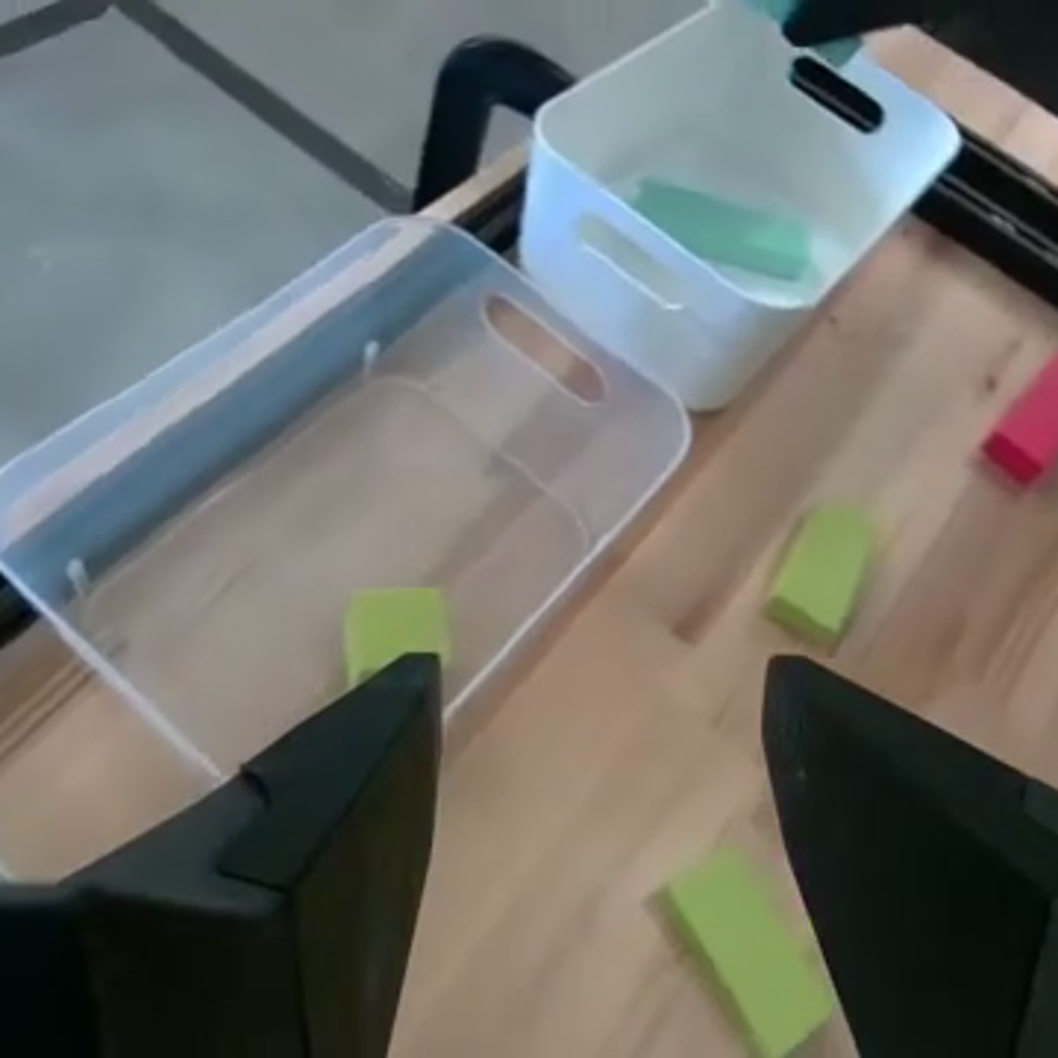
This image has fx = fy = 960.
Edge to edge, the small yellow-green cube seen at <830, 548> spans 3.2cm.
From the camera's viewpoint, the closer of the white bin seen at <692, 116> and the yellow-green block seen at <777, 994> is the yellow-green block.
